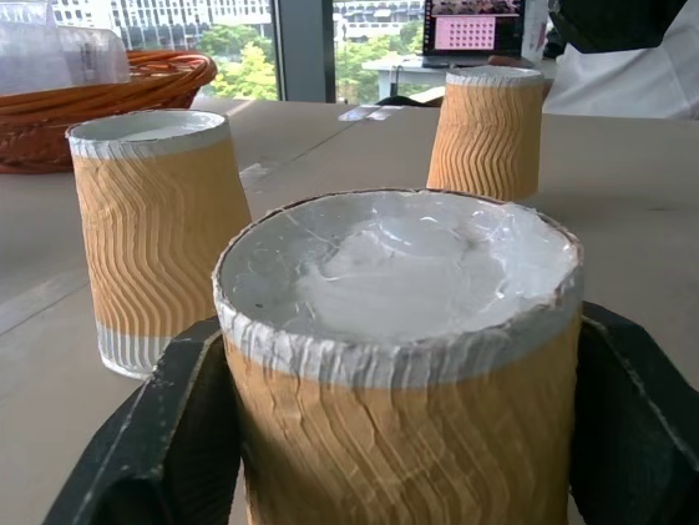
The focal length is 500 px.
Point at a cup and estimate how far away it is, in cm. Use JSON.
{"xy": [399, 324], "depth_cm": 6.4}
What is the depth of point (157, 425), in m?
0.063
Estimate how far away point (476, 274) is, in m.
0.075
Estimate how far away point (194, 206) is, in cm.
17.3
